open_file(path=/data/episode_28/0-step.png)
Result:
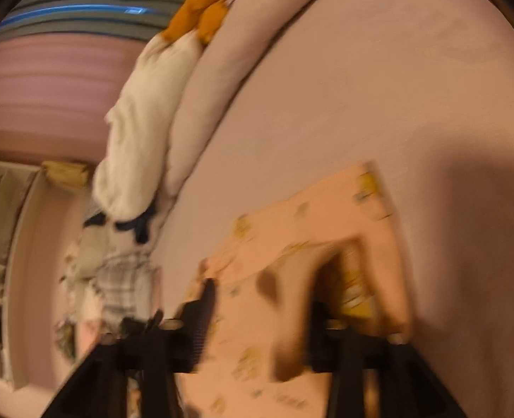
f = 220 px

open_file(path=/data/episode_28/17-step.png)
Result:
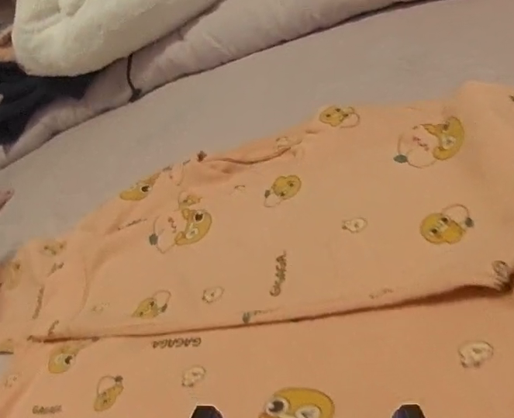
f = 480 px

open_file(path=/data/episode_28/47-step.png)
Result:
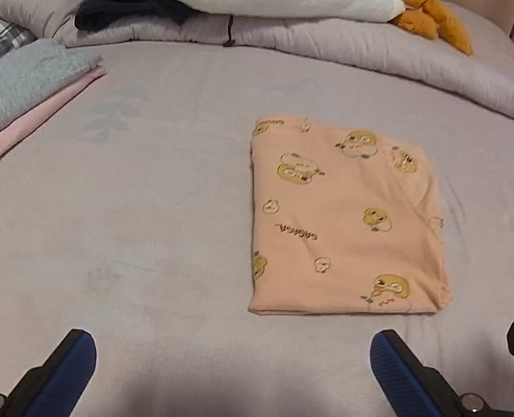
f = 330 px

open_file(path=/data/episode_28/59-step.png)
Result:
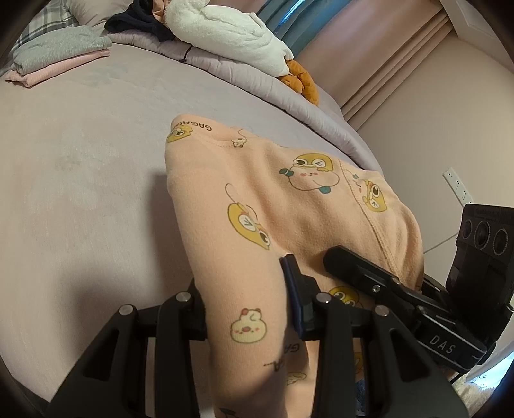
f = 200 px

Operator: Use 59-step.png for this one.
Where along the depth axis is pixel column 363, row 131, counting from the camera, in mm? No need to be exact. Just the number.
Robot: 1441
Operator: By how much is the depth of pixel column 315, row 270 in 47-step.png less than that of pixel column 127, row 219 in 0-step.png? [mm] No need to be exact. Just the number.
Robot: 314
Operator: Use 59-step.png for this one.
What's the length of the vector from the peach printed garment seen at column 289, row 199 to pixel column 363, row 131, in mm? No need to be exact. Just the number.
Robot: 1726
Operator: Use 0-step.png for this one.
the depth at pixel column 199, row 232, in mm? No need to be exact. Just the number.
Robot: 365
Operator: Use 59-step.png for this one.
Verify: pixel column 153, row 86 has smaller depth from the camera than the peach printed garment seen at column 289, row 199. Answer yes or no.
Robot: No
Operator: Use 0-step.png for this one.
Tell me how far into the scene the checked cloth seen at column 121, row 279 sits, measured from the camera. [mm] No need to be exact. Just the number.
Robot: 835
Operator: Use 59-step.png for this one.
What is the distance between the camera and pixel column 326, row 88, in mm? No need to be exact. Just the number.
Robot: 1281
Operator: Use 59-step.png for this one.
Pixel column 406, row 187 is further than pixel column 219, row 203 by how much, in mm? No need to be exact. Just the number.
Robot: 1026
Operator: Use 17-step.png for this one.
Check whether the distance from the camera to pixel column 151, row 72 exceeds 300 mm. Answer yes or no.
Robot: Yes
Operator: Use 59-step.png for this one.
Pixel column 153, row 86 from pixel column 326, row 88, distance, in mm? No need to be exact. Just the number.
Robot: 1420
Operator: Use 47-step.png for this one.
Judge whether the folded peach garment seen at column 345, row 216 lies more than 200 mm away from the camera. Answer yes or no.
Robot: Yes
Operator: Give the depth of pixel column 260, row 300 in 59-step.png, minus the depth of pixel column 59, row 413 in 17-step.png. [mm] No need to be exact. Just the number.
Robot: -164
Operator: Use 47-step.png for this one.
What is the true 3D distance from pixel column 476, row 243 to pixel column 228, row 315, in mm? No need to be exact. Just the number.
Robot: 288
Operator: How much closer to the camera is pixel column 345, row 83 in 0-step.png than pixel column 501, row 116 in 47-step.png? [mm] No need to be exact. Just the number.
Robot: 429
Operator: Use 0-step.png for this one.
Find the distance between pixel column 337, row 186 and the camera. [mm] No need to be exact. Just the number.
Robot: 127
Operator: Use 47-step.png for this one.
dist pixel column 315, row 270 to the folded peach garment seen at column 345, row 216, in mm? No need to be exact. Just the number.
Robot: 61
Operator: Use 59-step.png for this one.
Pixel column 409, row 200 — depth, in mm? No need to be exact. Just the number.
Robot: 1090
